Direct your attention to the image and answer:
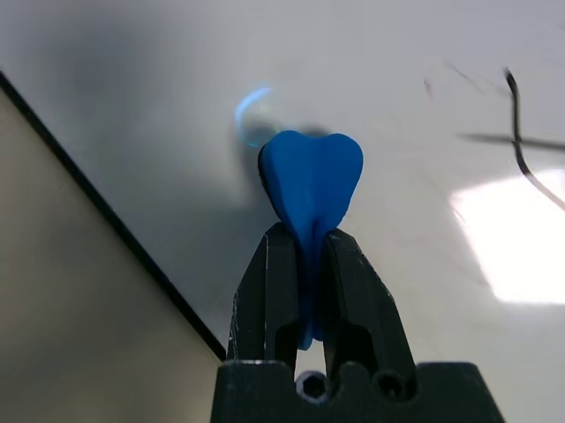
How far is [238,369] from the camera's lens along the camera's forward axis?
6.1cm

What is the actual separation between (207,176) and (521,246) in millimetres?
116

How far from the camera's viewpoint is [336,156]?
0.365 feet

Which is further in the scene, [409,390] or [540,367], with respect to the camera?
[540,367]

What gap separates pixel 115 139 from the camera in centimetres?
13.2

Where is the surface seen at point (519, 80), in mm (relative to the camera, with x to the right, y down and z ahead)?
(80, -43, 114)

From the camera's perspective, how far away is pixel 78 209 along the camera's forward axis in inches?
4.96

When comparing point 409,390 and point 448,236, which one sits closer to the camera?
point 409,390

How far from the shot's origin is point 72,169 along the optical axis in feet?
0.423

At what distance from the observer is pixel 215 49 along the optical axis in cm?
12.4

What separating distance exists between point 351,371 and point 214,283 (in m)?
0.081

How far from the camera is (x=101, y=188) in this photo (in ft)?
0.429

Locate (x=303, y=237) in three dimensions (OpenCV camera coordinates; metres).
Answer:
(0.008, 0.008, 0.105)

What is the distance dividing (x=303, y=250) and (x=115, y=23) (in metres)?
0.108

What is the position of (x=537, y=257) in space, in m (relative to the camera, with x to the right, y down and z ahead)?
(0.092, 0.017, 0.122)

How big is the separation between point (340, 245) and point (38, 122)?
11.9 cm

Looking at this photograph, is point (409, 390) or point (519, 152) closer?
point (409, 390)

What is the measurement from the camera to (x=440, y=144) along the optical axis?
0.120 metres

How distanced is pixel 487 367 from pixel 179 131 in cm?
14.6

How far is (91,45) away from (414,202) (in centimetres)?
13.3

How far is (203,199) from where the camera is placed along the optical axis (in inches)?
5.21
